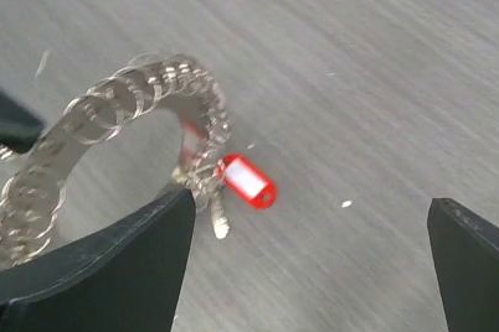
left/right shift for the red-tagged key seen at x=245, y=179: Left by 4.7 cm
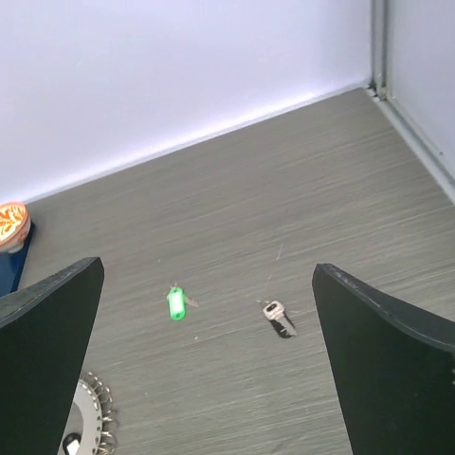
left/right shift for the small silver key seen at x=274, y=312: Right by 8.0 cm
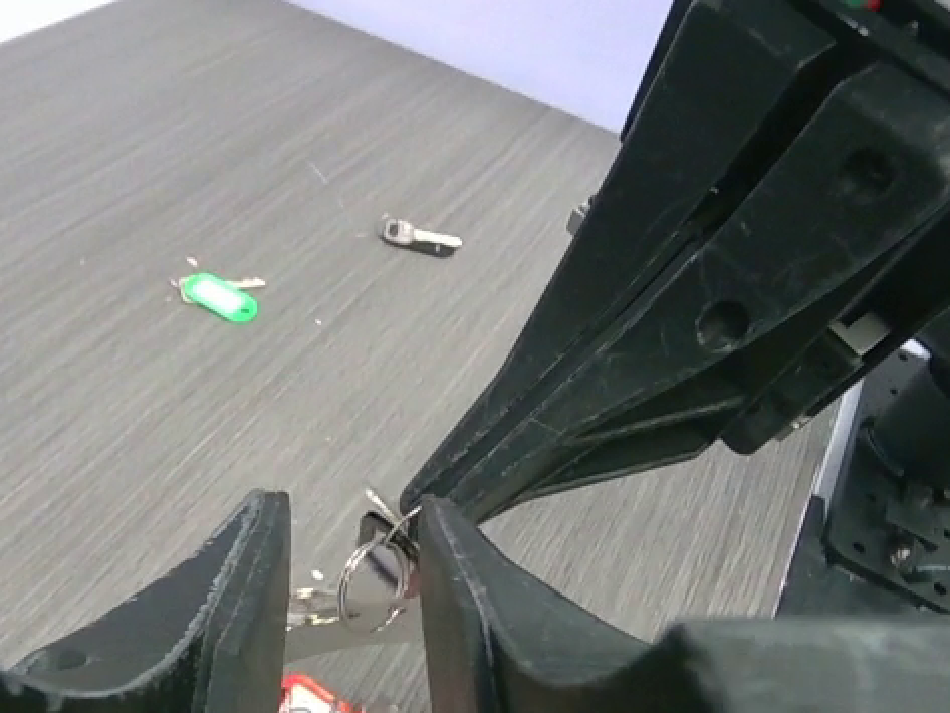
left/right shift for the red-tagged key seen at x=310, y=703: Left by 2.1 cm
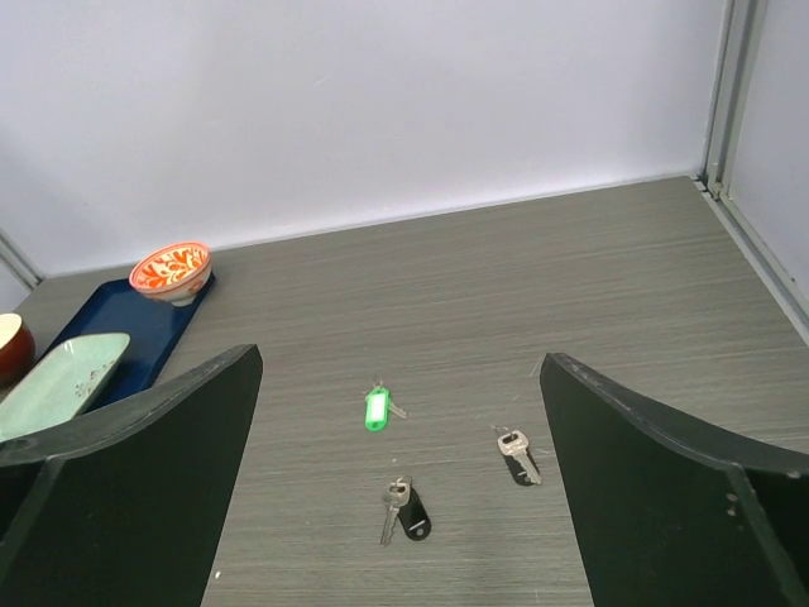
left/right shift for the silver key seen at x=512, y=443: Right by 9.4 cm
